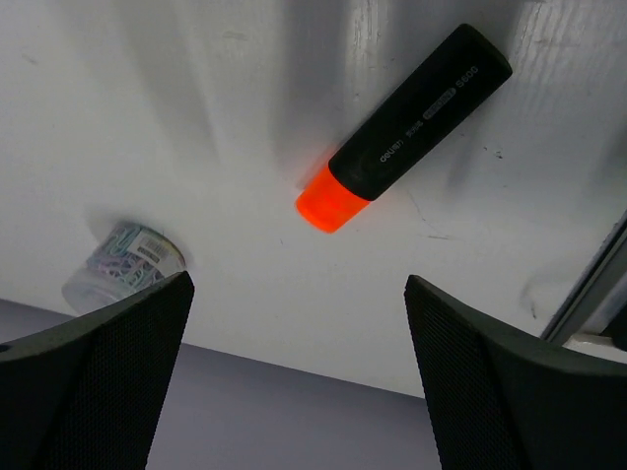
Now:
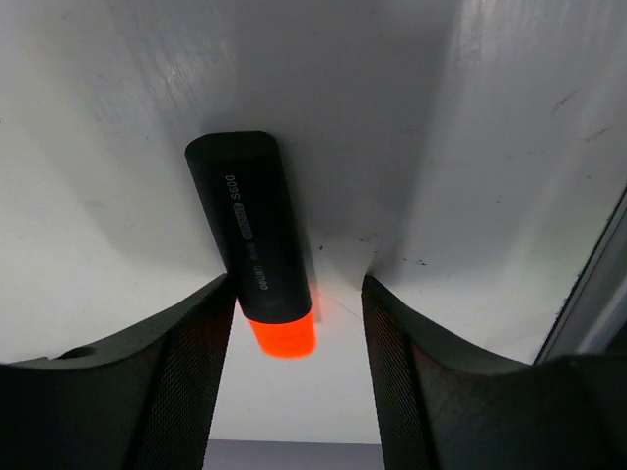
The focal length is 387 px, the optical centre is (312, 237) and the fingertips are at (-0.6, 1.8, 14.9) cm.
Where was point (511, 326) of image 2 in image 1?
[545, 266]
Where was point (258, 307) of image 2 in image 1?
[353, 170]
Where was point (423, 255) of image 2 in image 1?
[503, 147]
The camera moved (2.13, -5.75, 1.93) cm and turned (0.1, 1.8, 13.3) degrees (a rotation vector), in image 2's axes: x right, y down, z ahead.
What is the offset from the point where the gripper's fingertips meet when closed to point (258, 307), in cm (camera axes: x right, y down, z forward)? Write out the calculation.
Match in image 1: (353, 170)
Lens distortion: small
Corrected for the turn = (353, 170) rotated by (-0.1, -1.8, -13.3) degrees = (324, 165)
Disparity in y = 165 − 307 = -142 px
Pixels from centre = 165 − 237 = -72 px
Depth = (focal length × move down − pixels from centre × move ahead) ÷ disparity = (387 × (-5.75) − (-72) × 1.93) ÷ (-142) = (-2225.25 − (-138.96)) ÷ (-142) = -2086.29 ÷ (-142) = 14.7 cm
Right of the camera = (x − centre x) × depth ÷ focal length = (258 − 312) × 14.7 ÷ 387 = -2.1 cm
Down from the camera = (y − centre y) × depth ÷ focal length = (307 − 237) × 14.7 ÷ 387 = 2.7 cm
From the fingertips = (right, down, depth) − fingertips = (-2.1, 2.7, 14.7) − (-0.6, 1.8, 14.9) = (-1.5, 0.9, -0.2) cm
Between the fingers? yes
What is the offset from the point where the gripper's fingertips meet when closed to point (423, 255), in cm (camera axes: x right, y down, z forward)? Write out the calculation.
Match in image 1: (503, 147)
Lens distortion: small
Corrected for the turn = (503, 147) rotated by (-0.1, -1.8, -13.3) degrees = (463, 109)
Disparity in y = 109 − 255 = -146 px
Pixels from centre = 109 − 237 = -128 px
Depth = (focal length × move down − pixels from centre × move ahead) ÷ disparity = (387 × (-5.75) − (-128) × 1.93) ÷ (-146) = (-2225.25 − (-247.04)) ÷ (-146) = -1978.21 ÷ (-146) = 13.5 cm
Right of the camera = (x − centre x) × depth ÷ focal length = (423 − 312) × 13.5 ÷ 387 = 3.9 cm
Down from the camera = (y − centre y) × depth ÷ focal length = (255 − 237) × 13.5 ÷ 387 = 0.6 cm
From the fingertips = (right, down, depth) − fingertips = (3.9, 0.6, 13.5) − (-0.6, 1.8, 14.9) = (4.5, -1.2, -1.4) cm
Between the fingers? maybe
